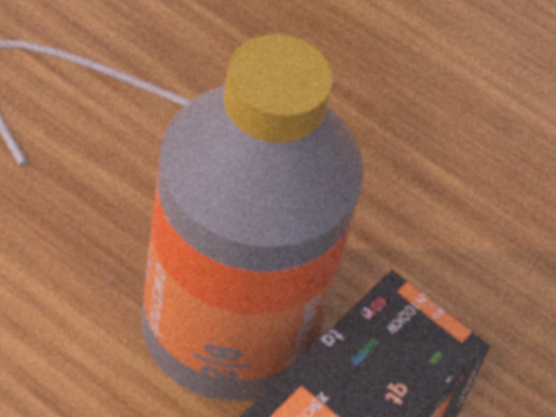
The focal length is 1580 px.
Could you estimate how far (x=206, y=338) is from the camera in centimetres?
51.3

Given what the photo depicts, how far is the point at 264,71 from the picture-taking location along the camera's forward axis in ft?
1.47

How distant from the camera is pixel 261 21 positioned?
644mm

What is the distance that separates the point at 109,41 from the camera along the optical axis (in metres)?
0.63

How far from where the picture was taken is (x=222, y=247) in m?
0.47
